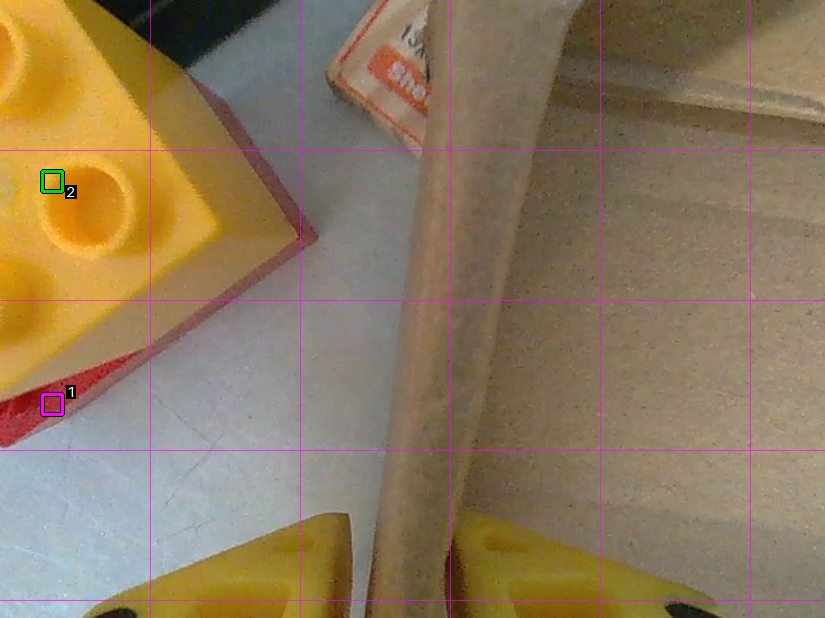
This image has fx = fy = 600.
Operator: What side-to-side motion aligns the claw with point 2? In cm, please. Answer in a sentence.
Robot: My estimate is 3.2 cm left.
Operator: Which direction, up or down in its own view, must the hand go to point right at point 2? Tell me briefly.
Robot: Up in the wrist-cam view.
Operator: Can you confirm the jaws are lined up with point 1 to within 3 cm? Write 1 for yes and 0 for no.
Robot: 0
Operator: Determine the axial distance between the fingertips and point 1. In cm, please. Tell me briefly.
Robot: Around 1.7 cm to go.
